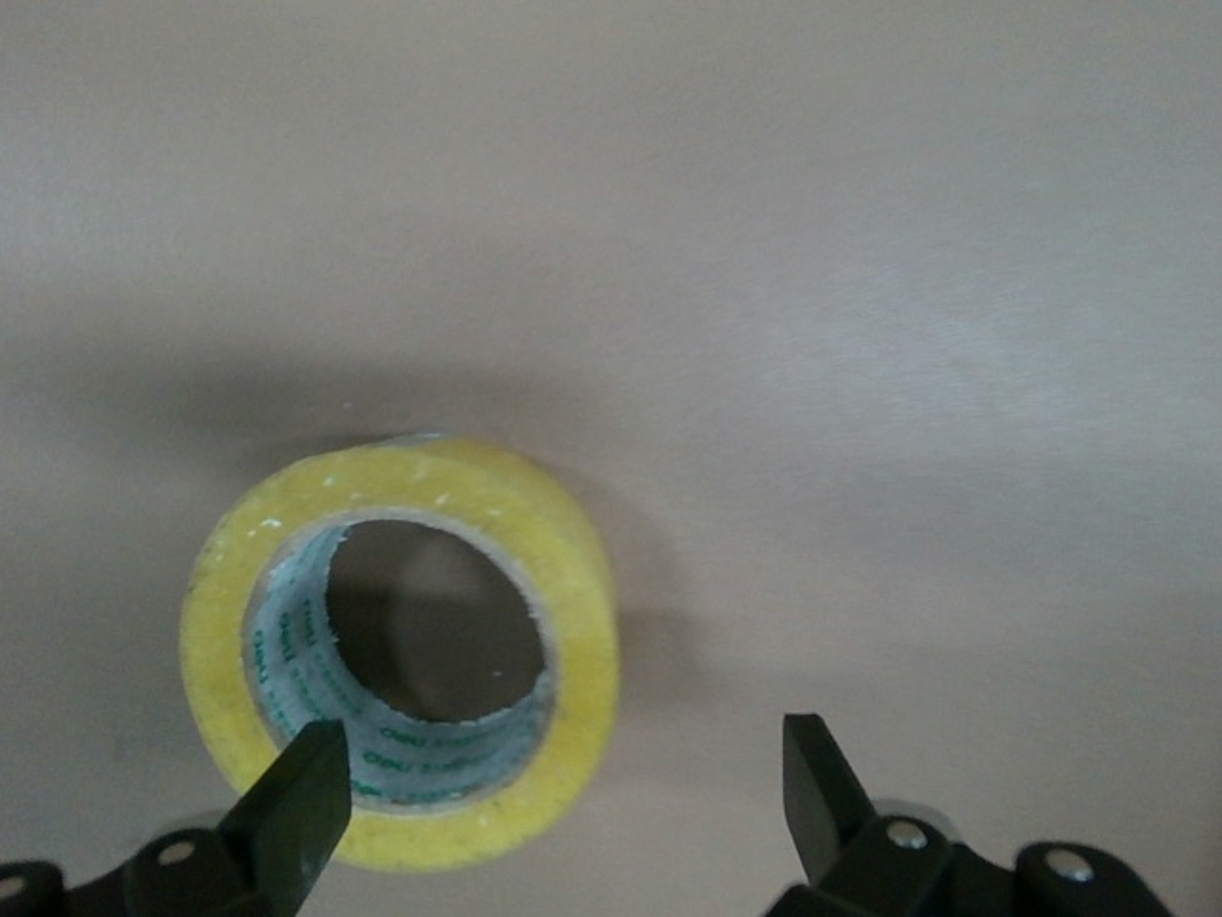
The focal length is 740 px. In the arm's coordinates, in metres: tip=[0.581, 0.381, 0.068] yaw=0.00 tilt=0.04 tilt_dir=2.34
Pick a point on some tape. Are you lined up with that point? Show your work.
Tape: pixel (571, 631)
Spot straight below the gripper: (573, 696)
Error right in the picture ≈ 0.000 m
Error up in the picture ≈ 0.016 m
Picture right, in the arm's axes = (cos(yaw), sin(yaw)) = (cos(0.00), sin(0.00)) = (1.000, 0.000)
Picture up, in the arm's axes = (-sin(yaw), cos(yaw)) = (0.000, 1.000)
Move = error right × picture right + error up × picture up = 0.000 × (1.000, 0.000) + 0.016 × (0.000, 1.000) = (0.000, 0.016) m
Goal = tip + move = (0.581, 0.381) + (0.000, 0.016) = (0.581, 0.397) m
Length of the move = √(0.000² + 0.016²) = 0.016 m
Lined up (within 0.02 m)? 0.016 < 0.02, so yes
